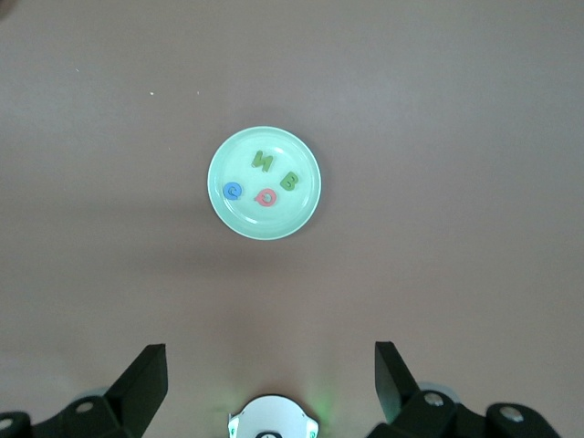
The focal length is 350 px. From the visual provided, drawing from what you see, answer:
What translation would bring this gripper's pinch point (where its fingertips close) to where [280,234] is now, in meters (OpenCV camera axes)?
(-0.013, -0.034, 0.474)

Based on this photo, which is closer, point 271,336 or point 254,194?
point 254,194

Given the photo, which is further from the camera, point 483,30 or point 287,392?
point 287,392

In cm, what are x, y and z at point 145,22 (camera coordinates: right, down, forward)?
(-25.1, -33.5, 59.1)

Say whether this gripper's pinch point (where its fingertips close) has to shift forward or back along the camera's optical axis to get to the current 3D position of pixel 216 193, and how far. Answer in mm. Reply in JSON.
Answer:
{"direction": "forward", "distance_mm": 468}

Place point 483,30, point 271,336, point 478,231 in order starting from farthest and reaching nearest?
point 271,336 > point 478,231 > point 483,30

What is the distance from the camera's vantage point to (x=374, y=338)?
0.699 metres

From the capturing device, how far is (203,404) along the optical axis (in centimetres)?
74.2

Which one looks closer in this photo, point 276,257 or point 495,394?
point 276,257

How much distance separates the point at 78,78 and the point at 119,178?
184 mm

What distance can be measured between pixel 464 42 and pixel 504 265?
15.93 inches

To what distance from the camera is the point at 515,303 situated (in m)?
0.676

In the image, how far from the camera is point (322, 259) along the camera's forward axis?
0.668 m

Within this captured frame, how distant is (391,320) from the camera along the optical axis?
69.0 cm

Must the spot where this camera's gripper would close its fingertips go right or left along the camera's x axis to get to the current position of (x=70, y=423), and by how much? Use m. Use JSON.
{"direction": "left", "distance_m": 0.051}

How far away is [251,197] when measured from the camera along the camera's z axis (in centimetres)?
64.5

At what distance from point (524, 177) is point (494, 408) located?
649mm

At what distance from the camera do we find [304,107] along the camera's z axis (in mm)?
613

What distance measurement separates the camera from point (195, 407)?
743mm

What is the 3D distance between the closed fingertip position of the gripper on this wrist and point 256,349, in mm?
587

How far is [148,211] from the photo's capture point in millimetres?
658

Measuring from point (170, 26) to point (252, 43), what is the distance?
0.465ft

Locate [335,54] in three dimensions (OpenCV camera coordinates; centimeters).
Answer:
(7.0, -28.1, 59.3)

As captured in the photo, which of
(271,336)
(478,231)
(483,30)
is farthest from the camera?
(271,336)

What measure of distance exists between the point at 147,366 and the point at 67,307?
71.0cm

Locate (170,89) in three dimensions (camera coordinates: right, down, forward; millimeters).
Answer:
(-216, -228, 613)

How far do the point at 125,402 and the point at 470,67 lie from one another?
0.673 m
